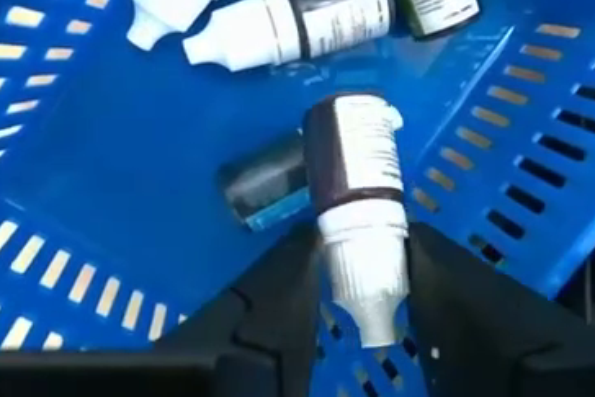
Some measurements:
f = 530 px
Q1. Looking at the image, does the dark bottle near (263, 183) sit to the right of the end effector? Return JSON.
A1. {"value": false}

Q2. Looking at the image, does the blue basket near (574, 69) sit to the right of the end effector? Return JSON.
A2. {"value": true}

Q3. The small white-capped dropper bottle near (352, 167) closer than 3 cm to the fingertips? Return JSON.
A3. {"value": true}

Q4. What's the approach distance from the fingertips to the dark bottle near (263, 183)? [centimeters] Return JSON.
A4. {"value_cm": 2.1}

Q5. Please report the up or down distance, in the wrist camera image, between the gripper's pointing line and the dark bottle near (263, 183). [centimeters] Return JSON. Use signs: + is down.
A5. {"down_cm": -0.4}

